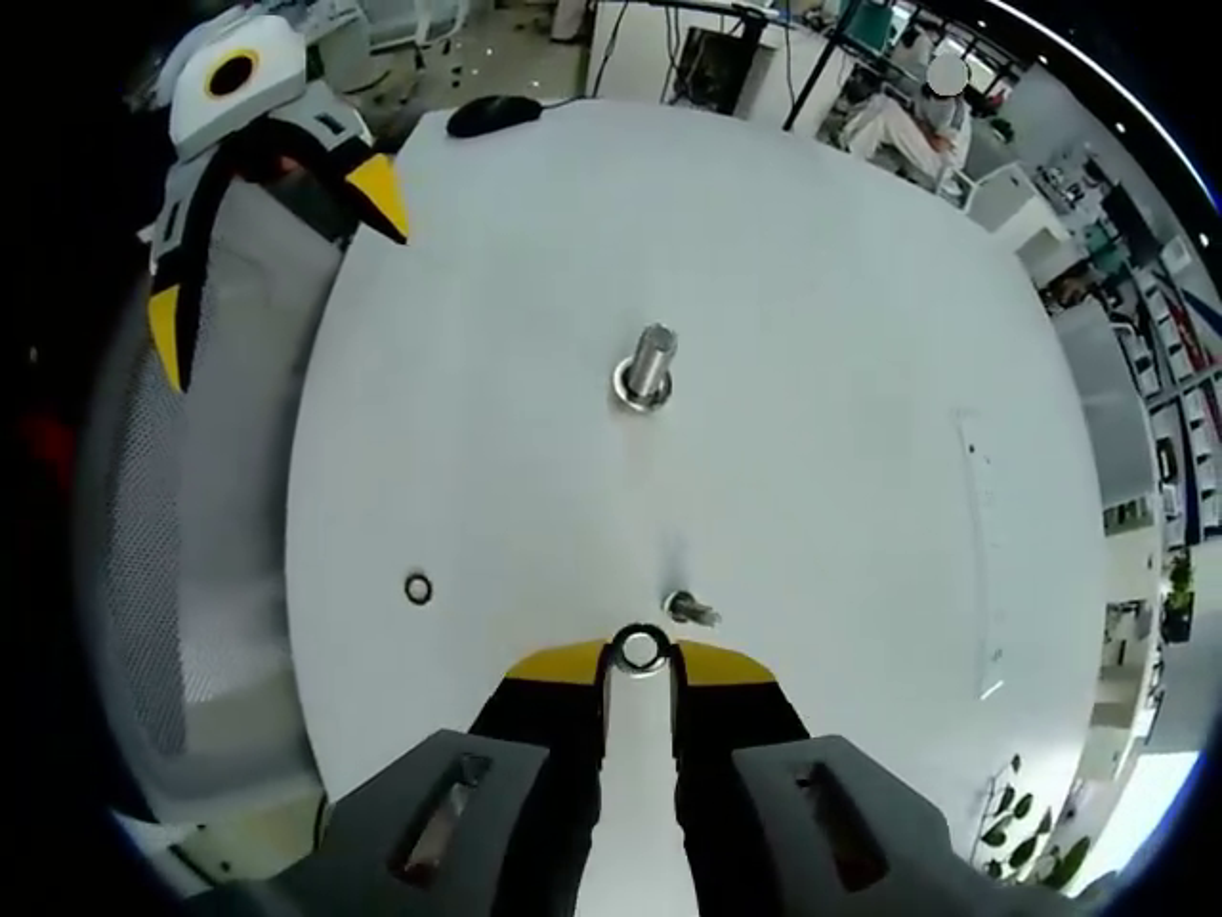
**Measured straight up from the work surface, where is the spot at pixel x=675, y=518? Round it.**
0 inches

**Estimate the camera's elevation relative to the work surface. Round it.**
9 inches

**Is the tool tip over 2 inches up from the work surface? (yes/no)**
Yes

